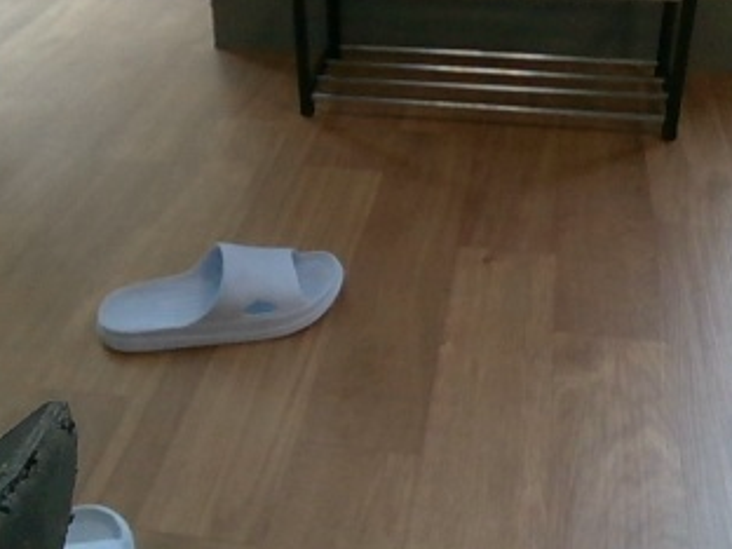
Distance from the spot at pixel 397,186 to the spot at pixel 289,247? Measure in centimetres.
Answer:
18 centimetres
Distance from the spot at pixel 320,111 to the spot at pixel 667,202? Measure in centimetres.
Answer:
49 centimetres
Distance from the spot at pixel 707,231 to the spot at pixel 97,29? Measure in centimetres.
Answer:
105 centimetres
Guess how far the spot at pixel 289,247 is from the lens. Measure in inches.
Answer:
41 inches
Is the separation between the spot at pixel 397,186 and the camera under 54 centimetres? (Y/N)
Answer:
N
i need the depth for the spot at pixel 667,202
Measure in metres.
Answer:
1.10 metres
